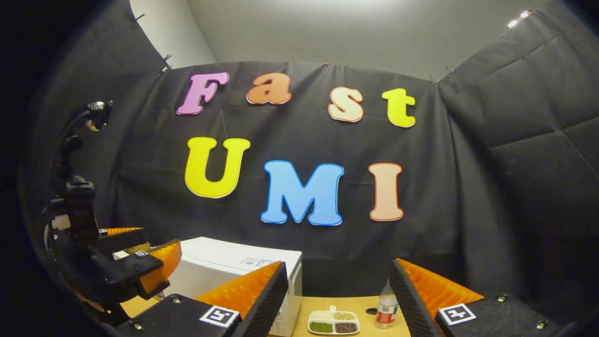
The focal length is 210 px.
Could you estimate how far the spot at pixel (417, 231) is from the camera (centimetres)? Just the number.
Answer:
76.9
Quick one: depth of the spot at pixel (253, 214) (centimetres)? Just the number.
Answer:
88.2
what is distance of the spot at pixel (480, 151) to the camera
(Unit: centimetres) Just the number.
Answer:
64.2
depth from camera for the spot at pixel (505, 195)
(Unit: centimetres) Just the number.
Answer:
49.0
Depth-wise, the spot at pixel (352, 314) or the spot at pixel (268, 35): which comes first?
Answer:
spot at pixel (352, 314)
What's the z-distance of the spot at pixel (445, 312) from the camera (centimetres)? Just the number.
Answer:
5.1
